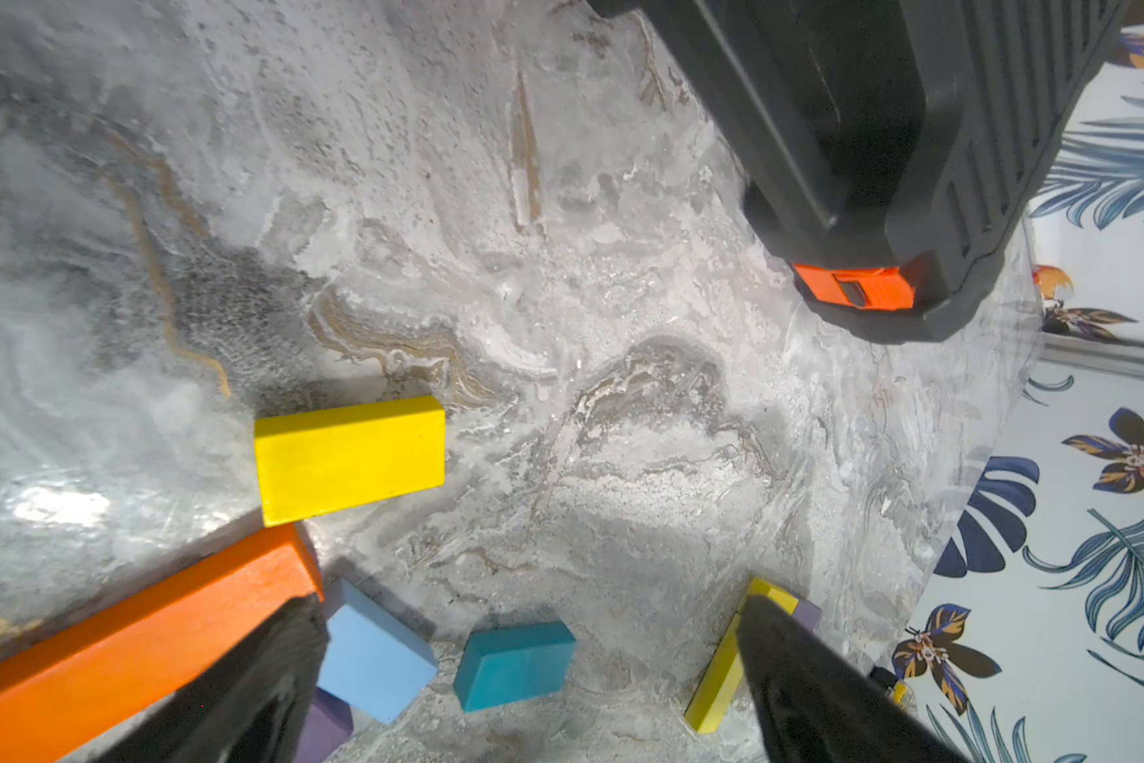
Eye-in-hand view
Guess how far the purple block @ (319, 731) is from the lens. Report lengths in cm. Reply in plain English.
The distance between the lens and the purple block @ (319, 731) is 16.8 cm.
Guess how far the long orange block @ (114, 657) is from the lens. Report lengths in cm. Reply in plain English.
The distance between the lens and the long orange block @ (114, 657) is 12.9 cm.
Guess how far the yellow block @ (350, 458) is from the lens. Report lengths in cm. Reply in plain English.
The distance between the lens and the yellow block @ (350, 458) is 14.8 cm.
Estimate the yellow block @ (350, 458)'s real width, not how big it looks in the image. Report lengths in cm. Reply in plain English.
The yellow block @ (350, 458) measures 3.3 cm across.
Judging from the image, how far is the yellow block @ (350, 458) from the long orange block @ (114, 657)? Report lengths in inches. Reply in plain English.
distance from the yellow block @ (350, 458) to the long orange block @ (114, 657) is roughly 3.2 in
